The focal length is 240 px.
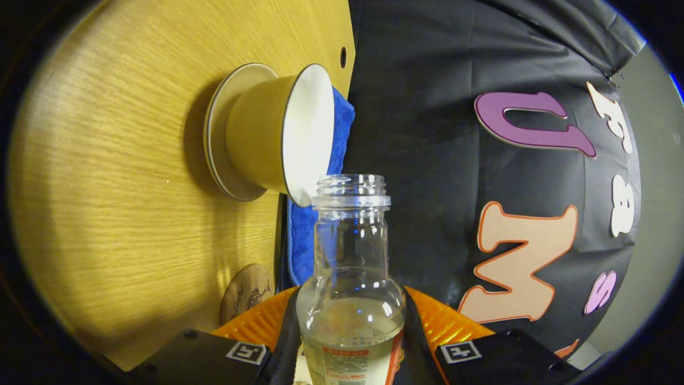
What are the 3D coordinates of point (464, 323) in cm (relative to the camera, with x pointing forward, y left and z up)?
(8.5, -6.0, -7.5)

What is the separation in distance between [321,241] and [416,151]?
0.446 metres

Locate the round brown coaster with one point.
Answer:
[247, 291]

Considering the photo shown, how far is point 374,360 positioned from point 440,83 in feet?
2.038

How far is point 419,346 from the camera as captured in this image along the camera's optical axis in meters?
0.074

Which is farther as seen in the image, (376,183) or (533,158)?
(533,158)

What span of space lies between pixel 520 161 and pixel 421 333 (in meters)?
0.555

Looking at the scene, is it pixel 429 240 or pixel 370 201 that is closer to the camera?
pixel 370 201

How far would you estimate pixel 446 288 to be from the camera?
43.5 cm

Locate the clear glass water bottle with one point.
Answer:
(351,297)

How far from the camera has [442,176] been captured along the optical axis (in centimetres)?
47.6

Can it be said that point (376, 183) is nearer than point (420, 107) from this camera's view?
Yes

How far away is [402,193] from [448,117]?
0.790 feet

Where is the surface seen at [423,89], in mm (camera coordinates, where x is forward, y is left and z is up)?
(493, -200, 291)

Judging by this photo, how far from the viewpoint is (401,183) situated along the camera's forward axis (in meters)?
0.497

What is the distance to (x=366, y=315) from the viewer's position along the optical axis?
98mm

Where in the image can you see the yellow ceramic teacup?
(275,132)

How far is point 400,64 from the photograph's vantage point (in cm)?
51.1

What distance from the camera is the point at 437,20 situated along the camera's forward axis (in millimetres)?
466

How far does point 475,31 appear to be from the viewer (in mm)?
468
